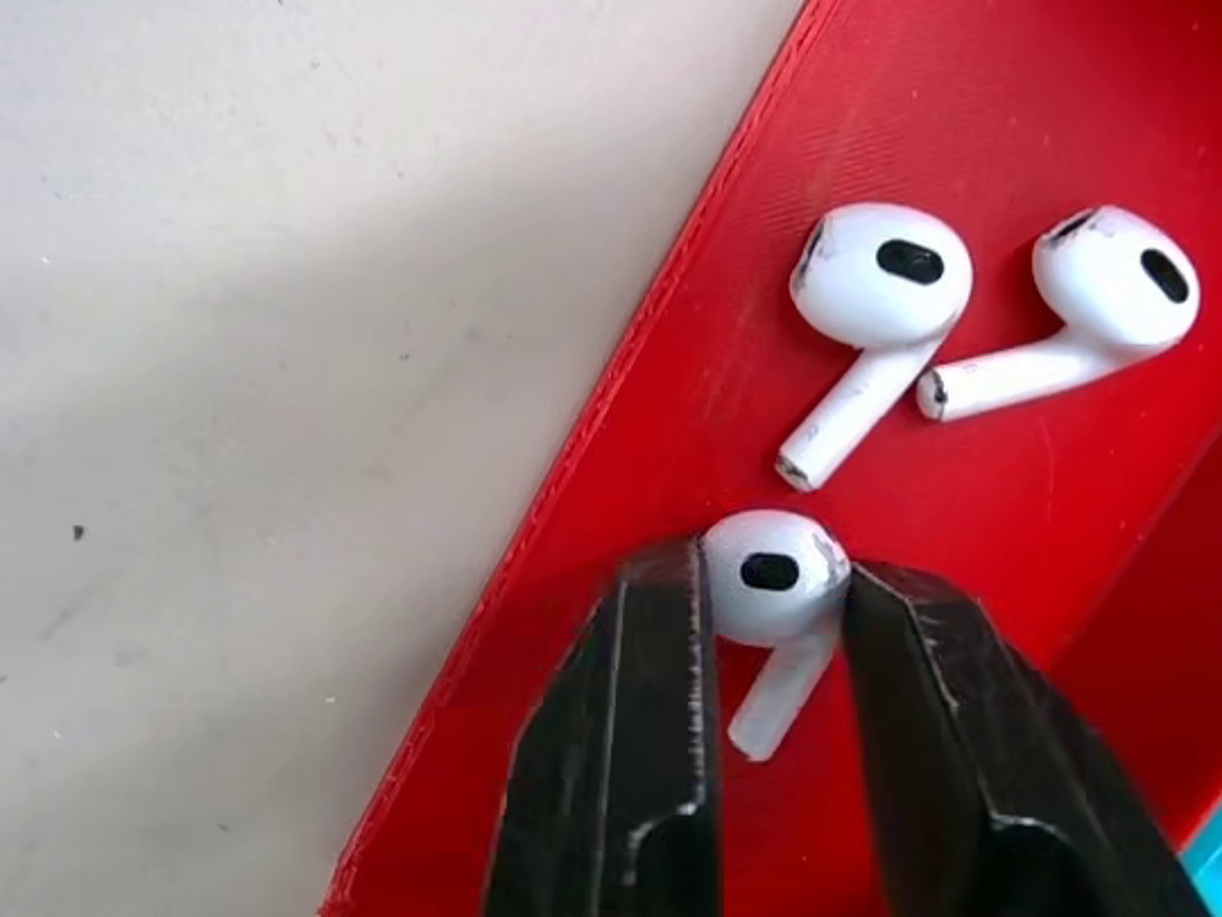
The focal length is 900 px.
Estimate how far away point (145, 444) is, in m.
0.094
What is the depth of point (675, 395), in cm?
9.8
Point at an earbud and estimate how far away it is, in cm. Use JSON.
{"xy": [883, 277], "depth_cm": 8.6}
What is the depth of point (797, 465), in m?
0.096
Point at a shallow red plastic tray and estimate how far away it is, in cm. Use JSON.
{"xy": [1180, 526], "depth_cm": 11.0}
